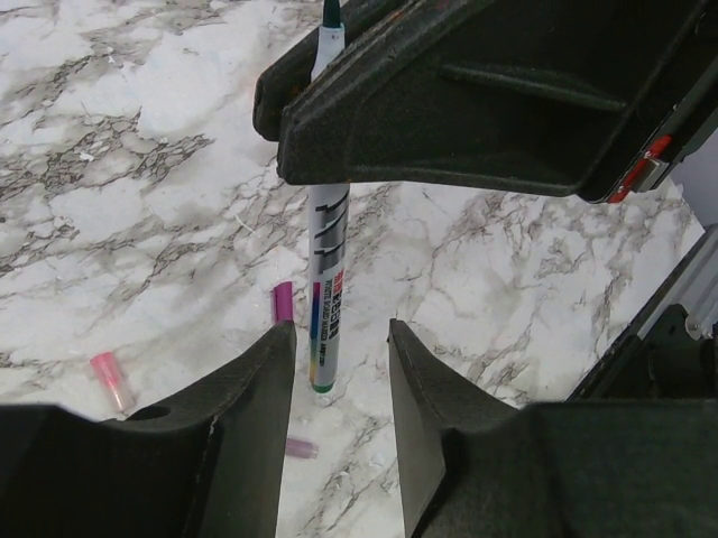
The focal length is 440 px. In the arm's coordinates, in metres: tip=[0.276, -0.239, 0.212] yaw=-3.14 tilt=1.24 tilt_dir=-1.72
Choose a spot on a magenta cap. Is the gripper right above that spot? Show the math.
Magenta cap: pixel (283, 294)
Where the gripper would land: (245, 380)
Error right in the picture ~ 0.021 m
Error up in the picture ~ 0.065 m
Picture right, in the arm's axes = (cos(yaw), sin(yaw)) = (cos(-3.14), sin(-3.14)) = (-1.000, -0.002)
Picture up, in the arm's axes = (-sin(yaw), cos(yaw)) = (0.002, -1.000)
Move = error right * picture right + error up * picture up = 0.021 * (-1.000, -0.002) + 0.065 * (0.002, -1.000) = (-0.021, -0.065) m
Goal = tip + move = (0.276, -0.239) + (-0.021, -0.065) = (0.255, -0.304) m
Length of the move = sqrt((-0.021)**2 + (-0.065)**2) = 0.068 m
Lined up (within 0.02 m)? 0.068 >= 0.02, so no
